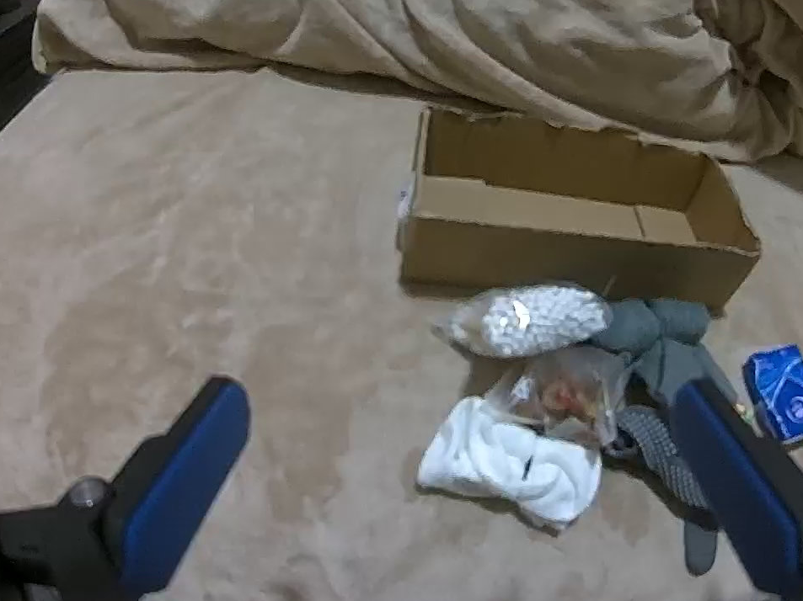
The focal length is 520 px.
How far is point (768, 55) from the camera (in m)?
0.495
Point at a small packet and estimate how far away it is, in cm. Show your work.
Pixel: (567, 393)
Endpoints: (545, 434), (571, 346)
Size in the image = √((571 - 545)² + (434 - 346)²) = 92 px
Physical size ≈ 4.9 cm
Depth = focal length × physical size / size in the image = 520 × 4.9 / 92 = 27.7 cm
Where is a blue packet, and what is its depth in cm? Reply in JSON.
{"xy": [778, 378], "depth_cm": 31.5}
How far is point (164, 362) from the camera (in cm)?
28.0
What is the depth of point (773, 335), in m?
0.364
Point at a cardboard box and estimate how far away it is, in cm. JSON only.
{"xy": [515, 199], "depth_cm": 42.5}
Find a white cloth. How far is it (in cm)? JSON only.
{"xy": [478, 454], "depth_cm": 24.9}
